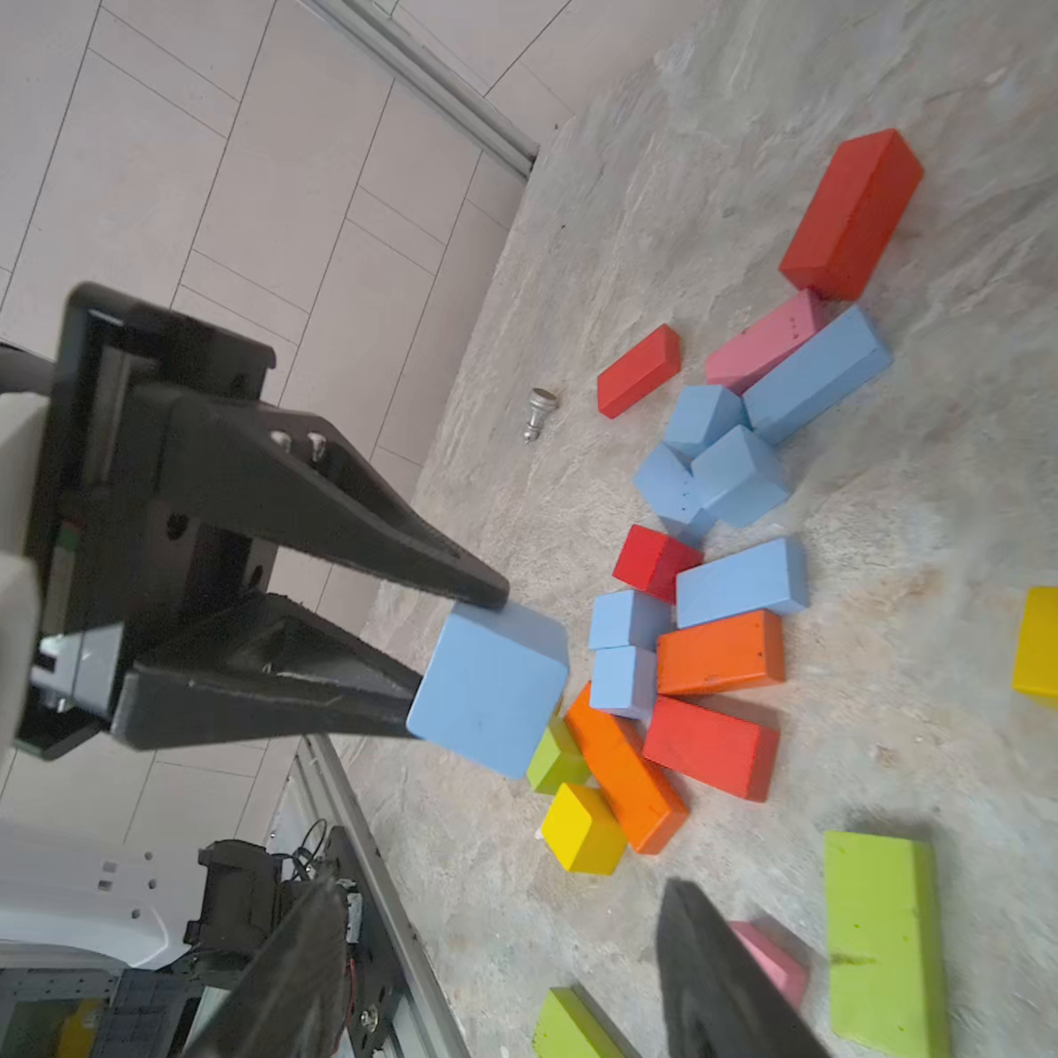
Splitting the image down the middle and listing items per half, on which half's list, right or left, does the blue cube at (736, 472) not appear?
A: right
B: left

B

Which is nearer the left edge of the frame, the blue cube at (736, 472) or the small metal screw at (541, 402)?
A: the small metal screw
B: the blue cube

A

